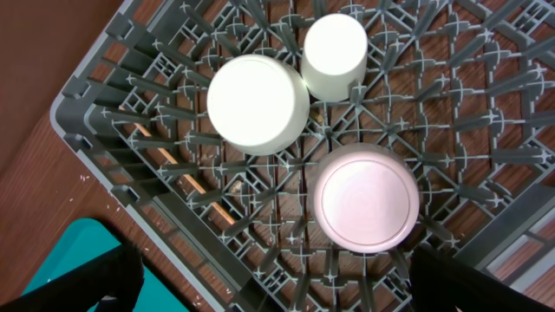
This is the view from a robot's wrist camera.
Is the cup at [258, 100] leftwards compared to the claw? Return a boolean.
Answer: True
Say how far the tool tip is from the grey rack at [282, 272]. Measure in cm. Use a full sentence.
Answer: The gap between the jaw tips and the grey rack at [282, 272] is about 30.2 cm.
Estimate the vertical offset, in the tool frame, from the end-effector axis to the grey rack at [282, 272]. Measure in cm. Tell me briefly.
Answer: You'd move 22.5 cm down.
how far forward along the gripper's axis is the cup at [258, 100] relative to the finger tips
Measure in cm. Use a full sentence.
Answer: Measured along the approach axis, the fingertips are short of the cup at [258, 100] by 22.1 cm.
